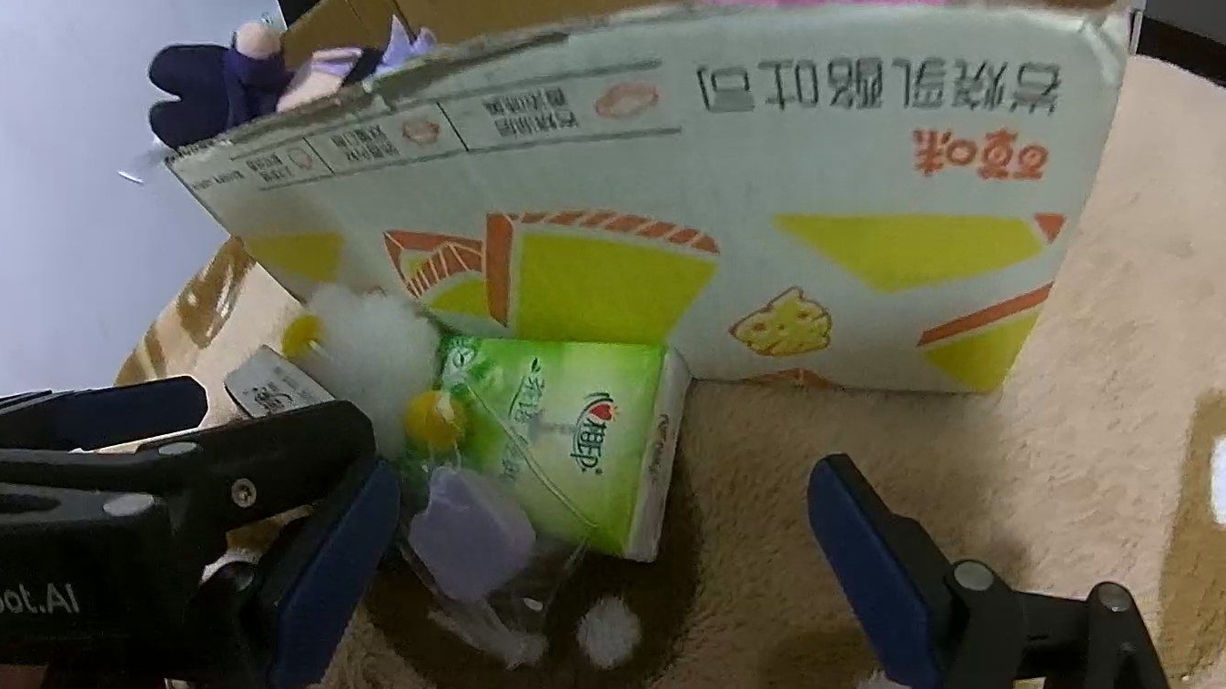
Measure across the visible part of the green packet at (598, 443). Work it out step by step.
Real size ≈ 5.4 cm
Endpoints: (469, 418), (671, 457)
Apparent size = √((671 − 469)² + (457 − 418)²) = 206 px
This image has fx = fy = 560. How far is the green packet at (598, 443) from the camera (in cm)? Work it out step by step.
Distance from the camera = focal length × real size / apparent size = 560 × 5.4 / 206 = 14.7 cm
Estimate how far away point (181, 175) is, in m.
0.139
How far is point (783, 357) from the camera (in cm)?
13.7
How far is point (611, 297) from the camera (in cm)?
13.5
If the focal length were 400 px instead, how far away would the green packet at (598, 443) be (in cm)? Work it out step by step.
Distance from the camera = focal length × real size / apparent size = 400 × 5.4 / 206 = 10.5 cm
